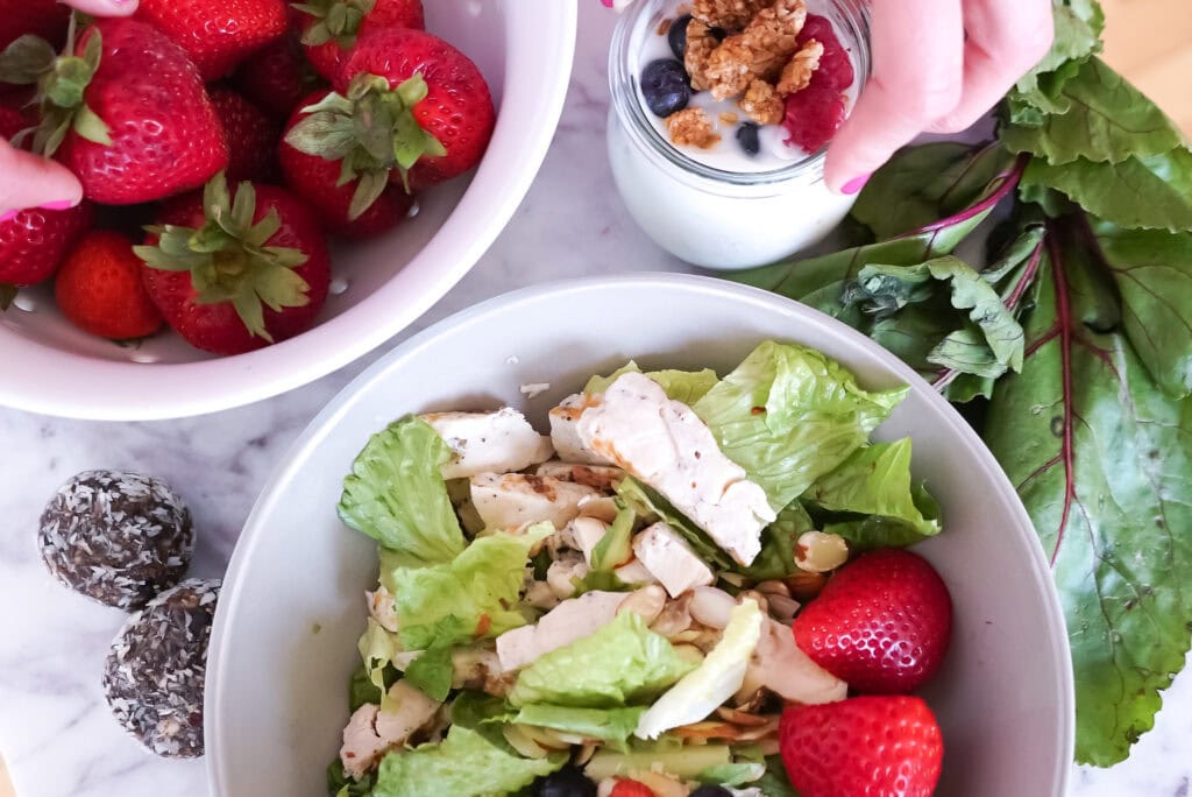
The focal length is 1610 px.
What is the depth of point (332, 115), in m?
0.343
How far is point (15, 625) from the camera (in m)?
0.395
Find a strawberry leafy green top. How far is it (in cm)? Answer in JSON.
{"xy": [233, 256], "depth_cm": 34.5}
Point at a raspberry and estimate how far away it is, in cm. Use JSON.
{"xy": [831, 55], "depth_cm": 35.6}
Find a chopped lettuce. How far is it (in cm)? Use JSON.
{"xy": [790, 417], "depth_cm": 35.8}
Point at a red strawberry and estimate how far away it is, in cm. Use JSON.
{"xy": [130, 114], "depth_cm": 32.4}
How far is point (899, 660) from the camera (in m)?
0.349
